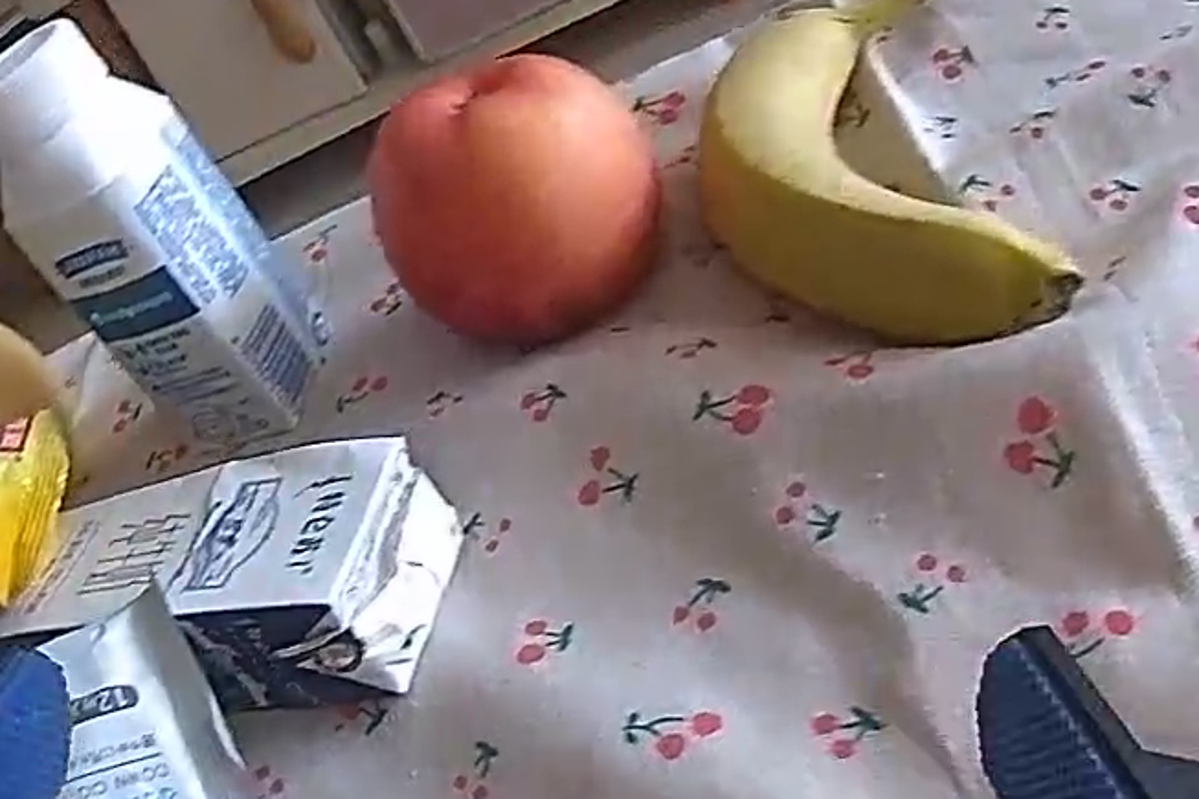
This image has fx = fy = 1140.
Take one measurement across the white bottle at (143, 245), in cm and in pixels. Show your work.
Physical size ≈ 5.9 cm
Endpoints: (66, 304), (229, 181)
Size in the image = √((229 - 66)² + (304 - 181)²) = 204 px
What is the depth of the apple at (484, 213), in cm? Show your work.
Physical size ≈ 7.5 cm
Endpoints: (382, 245), (655, 160)
Size in the image = √((655 - 382)² + (245 - 160)²) = 286 px
Depth = focal length × physical size / size in the image = 1140 × 7.5 / 286 = 29.9 cm
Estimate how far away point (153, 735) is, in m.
0.22
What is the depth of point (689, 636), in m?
0.22
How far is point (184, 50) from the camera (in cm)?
132.4
